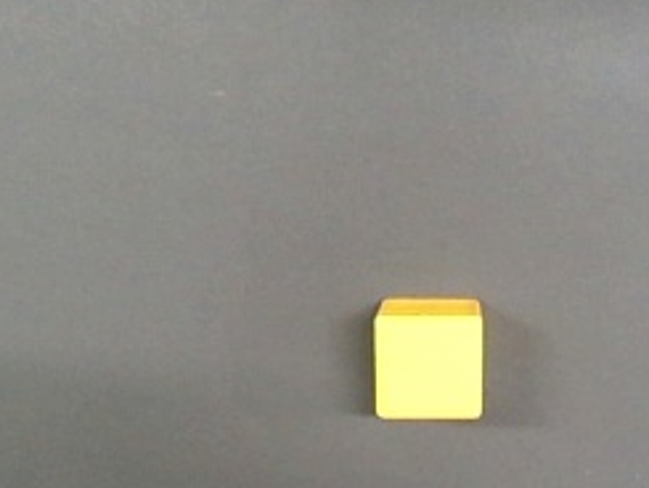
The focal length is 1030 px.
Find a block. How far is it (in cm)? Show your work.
Position in the image: (427, 343)
Edge pixels: (374, 359), (483, 359)
Size in pixels = 483 - 374 = 109 px
Real size: about 5.1 cm
Distance from the camera = focal length * real size / size in pixels = 1030 * 5.1 / 109 = 48.2 cm
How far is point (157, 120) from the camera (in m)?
0.513
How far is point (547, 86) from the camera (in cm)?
50.3
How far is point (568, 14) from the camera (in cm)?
49.6
